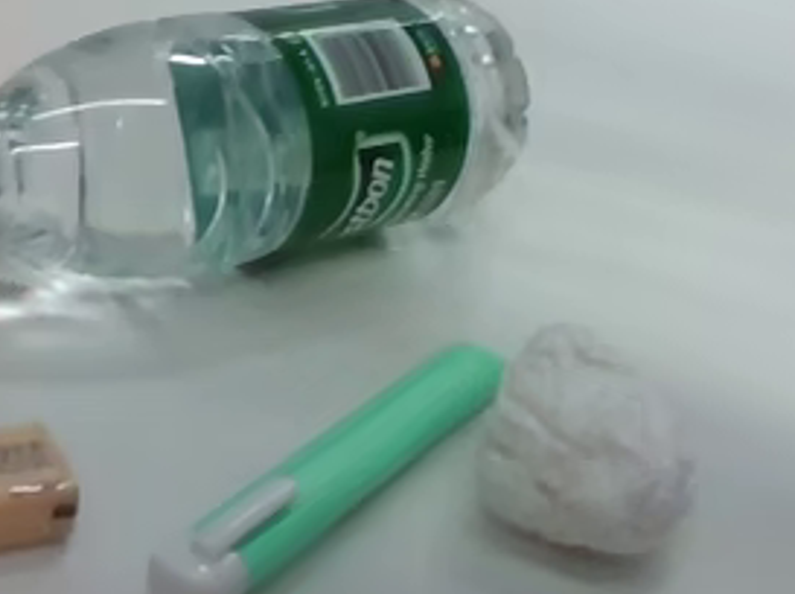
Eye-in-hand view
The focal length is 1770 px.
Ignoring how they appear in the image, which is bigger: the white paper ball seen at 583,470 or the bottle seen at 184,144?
bottle
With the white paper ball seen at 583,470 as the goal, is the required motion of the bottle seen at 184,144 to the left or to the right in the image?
right
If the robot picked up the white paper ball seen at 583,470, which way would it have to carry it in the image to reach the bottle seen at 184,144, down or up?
up
